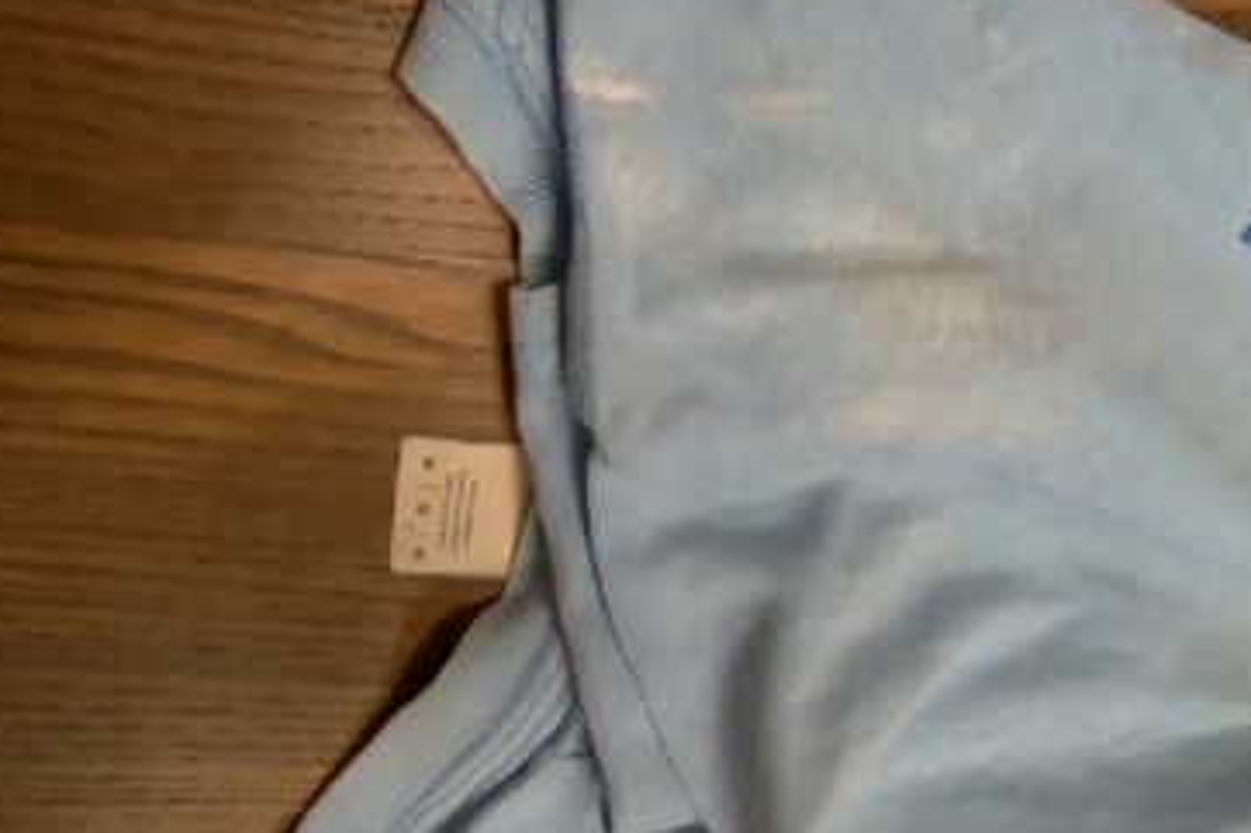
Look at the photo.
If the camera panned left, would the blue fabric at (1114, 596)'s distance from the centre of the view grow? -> Yes
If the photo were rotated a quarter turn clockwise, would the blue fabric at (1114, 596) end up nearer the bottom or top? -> Bottom
